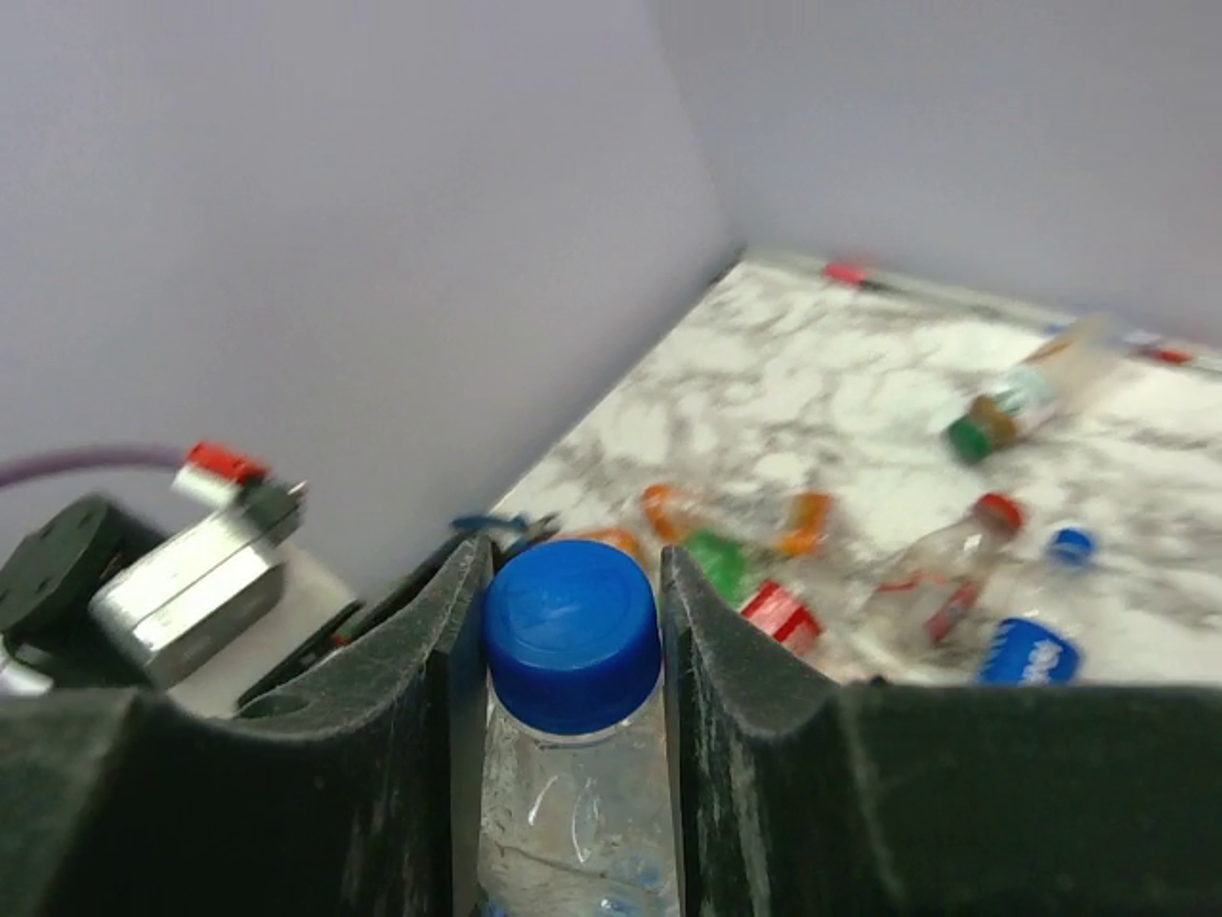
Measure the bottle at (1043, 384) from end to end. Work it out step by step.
Actual size ≈ 16.8 cm
Opposite edges: (954, 450), (1112, 334)
Apparent size = √((1112 − 954)² + (450 − 334)²) = 196 px
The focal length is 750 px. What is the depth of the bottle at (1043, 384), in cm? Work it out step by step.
Depth = focal length × actual size / apparent size = 750 × 16.8 / 196 = 64.3 cm
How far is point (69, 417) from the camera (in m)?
0.61
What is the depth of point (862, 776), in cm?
3.8
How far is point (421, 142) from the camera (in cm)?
71.4
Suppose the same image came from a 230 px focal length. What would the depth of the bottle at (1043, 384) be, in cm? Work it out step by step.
Depth = focal length × actual size / apparent size = 230 × 16.8 / 196 = 19.7 cm
